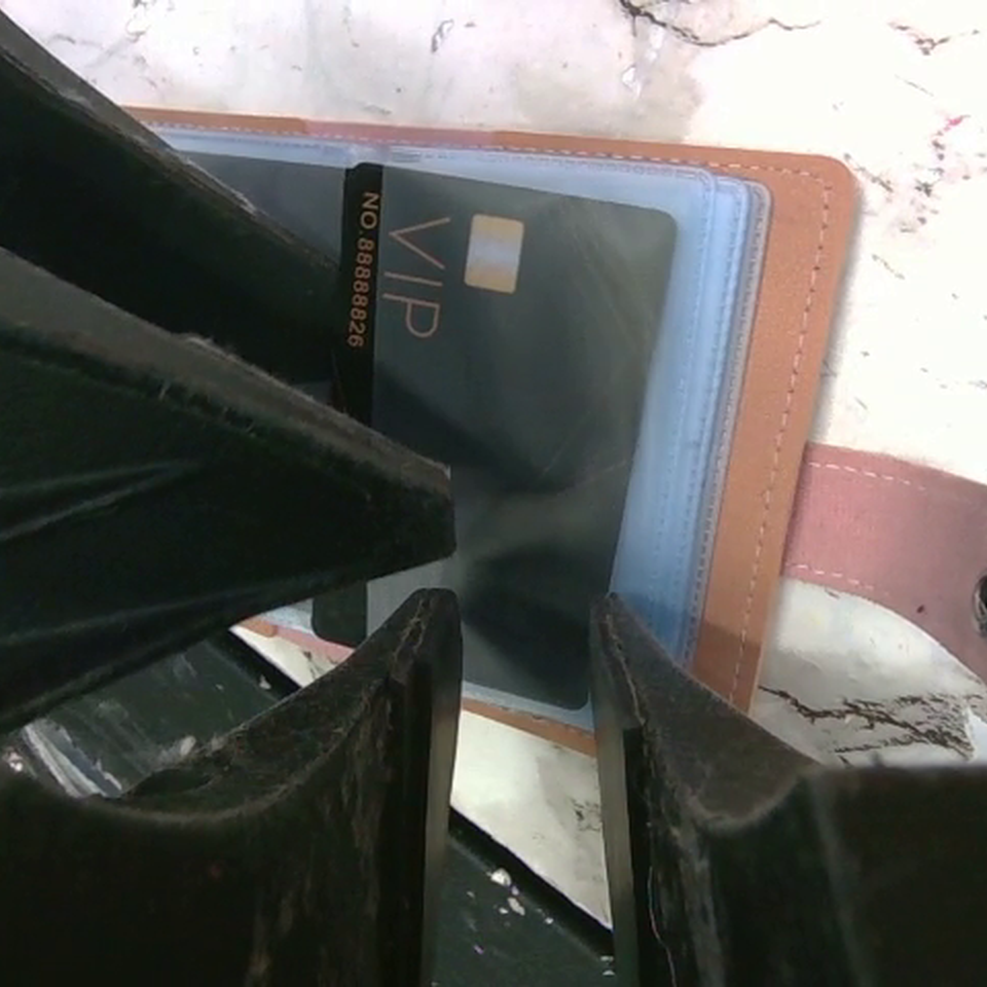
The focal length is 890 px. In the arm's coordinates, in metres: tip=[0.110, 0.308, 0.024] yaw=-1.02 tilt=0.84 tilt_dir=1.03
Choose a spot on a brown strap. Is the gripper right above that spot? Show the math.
Brown strap: pixel (916, 539)
Where the gripper would land: (533, 606)
Error right in the picture: about 0.060 m
Error up in the picture: about 0.016 m
Picture right, in the arm's axes = (cos(yaw), sin(yaw)) = (cos(-1.02), sin(-1.02)) = (0.523, -0.852)
Picture up, in the arm's axes = (-sin(yaw), cos(yaw)) = (0.852, 0.523)
Move = error right * picture right + error up * picture up = 0.060 * (0.523, -0.852) + 0.016 * (0.852, 0.523) = (0.045, -0.043) m
Goal = tip + move = (0.110, 0.308) + (0.045, -0.043) = (0.155, 0.265) m
Length of the move = sqrt(0.045^2 + (-0.043)^2) = 0.062 m
Lined up (within 0.02 m)? 0.062 >= 0.02, so no
